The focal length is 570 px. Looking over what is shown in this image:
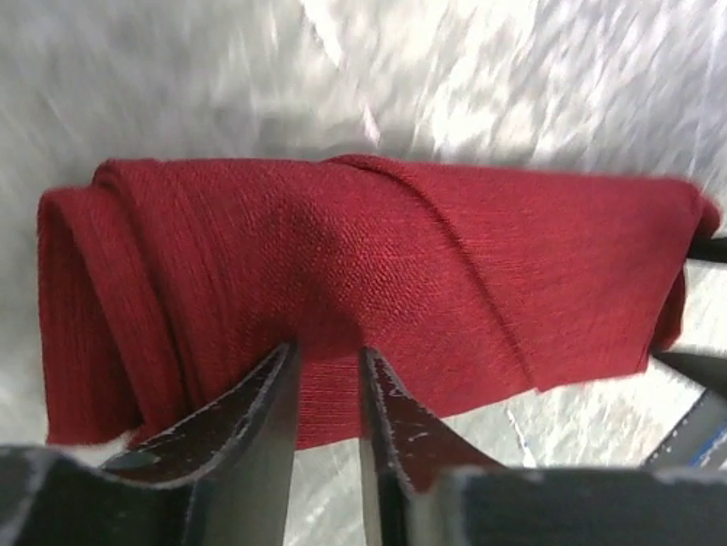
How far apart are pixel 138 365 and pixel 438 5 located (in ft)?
0.39

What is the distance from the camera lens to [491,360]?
18.5 centimetres

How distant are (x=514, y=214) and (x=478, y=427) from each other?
0.345 ft

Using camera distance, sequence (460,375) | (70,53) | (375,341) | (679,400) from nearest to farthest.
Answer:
(70,53) < (375,341) < (460,375) < (679,400)

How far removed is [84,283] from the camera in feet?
0.38

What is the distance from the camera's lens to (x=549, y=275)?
0.19m

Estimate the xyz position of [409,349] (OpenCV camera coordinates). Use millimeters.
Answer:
(13, 22, 163)

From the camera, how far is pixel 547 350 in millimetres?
203

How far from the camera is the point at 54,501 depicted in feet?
0.13

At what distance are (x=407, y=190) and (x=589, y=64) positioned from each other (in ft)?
0.30

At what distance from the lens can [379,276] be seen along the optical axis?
0.475ft

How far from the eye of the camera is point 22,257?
4.57 inches

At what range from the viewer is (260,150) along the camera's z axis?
138 mm

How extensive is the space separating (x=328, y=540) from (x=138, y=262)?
0.14 metres

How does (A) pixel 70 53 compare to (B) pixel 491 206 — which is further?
(B) pixel 491 206

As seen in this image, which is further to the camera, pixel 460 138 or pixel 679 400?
pixel 679 400

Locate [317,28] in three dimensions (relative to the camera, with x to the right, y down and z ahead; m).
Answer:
(-0.011, -0.058, 0.135)

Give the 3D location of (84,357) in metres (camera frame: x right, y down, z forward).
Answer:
(-0.059, 0.018, 0.119)

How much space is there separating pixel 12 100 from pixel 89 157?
0.02 meters

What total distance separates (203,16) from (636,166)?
7.23 inches

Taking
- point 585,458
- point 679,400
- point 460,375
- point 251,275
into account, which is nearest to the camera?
point 251,275

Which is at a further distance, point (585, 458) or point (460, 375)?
point (585, 458)

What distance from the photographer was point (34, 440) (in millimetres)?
131
